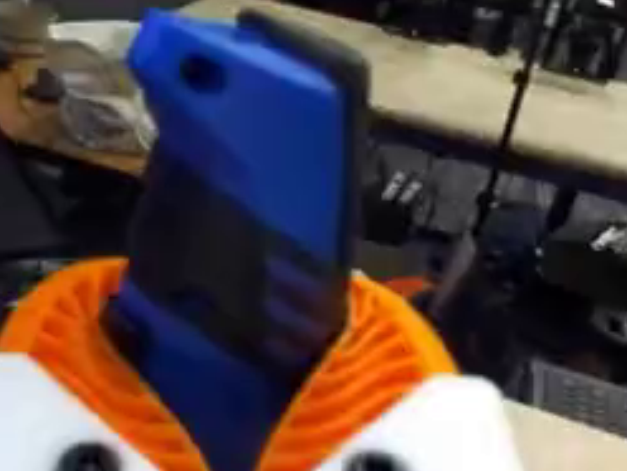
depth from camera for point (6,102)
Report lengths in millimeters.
1563 millimeters.

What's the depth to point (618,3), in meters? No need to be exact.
2.73 meters.

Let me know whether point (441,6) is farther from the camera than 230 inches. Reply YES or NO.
NO.

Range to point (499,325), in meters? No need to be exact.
2.17 meters.

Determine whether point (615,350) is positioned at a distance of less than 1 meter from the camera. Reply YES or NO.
NO.

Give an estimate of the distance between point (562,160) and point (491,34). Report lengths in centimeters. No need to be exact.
120 centimeters.

